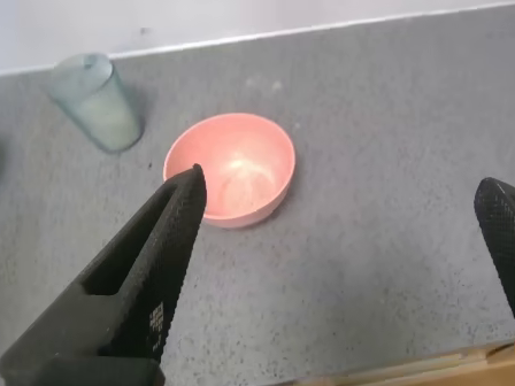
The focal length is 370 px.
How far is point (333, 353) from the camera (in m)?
0.376
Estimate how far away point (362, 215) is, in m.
0.459
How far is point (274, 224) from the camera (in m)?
0.457
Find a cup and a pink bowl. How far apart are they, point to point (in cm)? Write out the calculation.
Cup: pixel (85, 84), depth ≈ 47.4 cm
Pink bowl: pixel (236, 144), depth ≈ 47.8 cm
Difference in the image plane ≈ 20.8 cm
Depth difference = 47.8 - 47.4 = 0.4 cm
Distance = sqrt(difference in the image plane^2 + depth difference^2) = sqrt(20.8^2 + 0.4^2) = 20.8 cm
